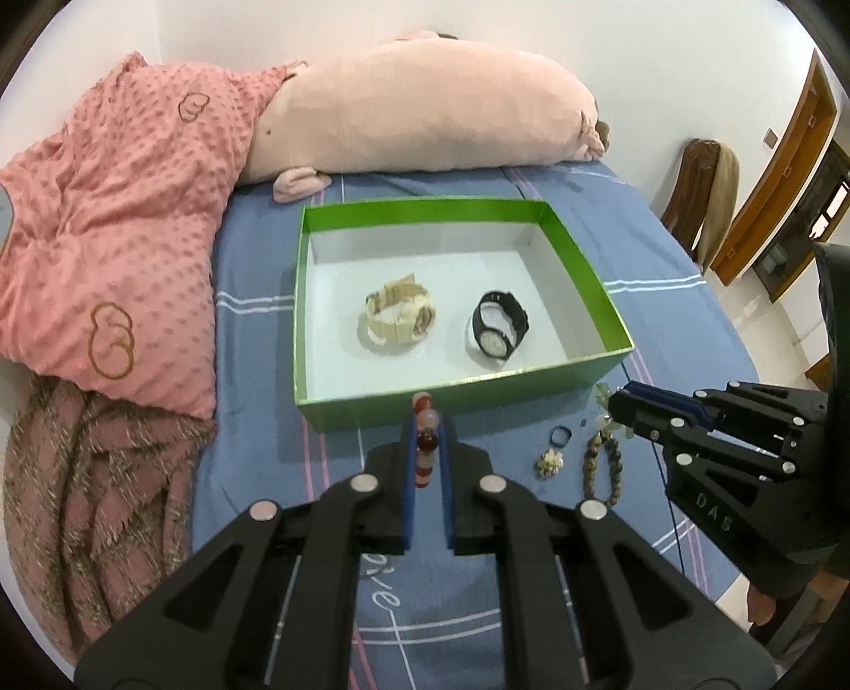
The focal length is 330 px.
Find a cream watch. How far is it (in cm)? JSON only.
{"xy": [417, 312], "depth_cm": 27.7}
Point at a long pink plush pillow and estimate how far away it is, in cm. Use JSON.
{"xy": [420, 104], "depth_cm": 37.3}
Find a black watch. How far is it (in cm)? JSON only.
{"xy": [494, 343], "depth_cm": 29.0}
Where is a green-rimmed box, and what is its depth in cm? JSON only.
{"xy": [465, 248], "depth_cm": 37.9}
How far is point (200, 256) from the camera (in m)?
0.284
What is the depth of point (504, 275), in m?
0.367
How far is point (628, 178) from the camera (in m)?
0.860
